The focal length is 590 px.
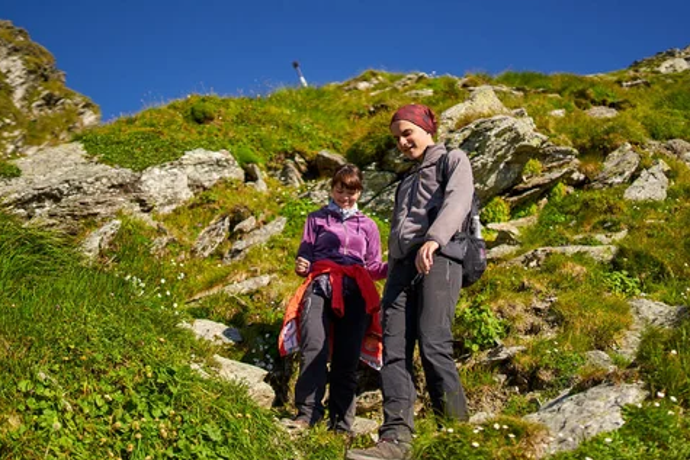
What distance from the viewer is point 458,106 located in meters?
15.0

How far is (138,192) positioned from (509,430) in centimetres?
988

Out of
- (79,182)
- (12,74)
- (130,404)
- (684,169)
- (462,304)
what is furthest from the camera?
(12,74)

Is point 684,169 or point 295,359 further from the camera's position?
point 684,169

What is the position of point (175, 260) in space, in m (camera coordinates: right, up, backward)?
(-3.13, -0.56, -10.92)

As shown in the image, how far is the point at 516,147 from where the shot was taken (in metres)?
12.5

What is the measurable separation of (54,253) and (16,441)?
3.62 meters

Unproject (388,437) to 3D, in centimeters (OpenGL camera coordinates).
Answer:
(34, -160, -453)

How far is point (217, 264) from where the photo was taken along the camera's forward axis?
11.1 m

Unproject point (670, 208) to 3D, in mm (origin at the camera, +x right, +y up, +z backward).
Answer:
(6494, 435, -11593)

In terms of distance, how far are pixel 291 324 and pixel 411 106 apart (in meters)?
2.85

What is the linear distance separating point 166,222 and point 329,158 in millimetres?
4540

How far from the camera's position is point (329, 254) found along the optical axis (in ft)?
22.5

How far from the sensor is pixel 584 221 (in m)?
11.8

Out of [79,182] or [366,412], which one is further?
[79,182]

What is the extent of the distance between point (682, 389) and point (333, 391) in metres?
3.38

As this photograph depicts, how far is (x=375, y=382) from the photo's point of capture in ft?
24.8

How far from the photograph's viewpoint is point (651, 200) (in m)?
12.1

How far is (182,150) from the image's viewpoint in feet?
43.6

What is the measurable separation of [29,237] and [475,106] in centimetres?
1069

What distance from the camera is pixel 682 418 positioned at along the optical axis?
4.12 metres

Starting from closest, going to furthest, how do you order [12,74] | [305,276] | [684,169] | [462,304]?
1. [305,276]
2. [462,304]
3. [684,169]
4. [12,74]

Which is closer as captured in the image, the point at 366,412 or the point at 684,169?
the point at 366,412
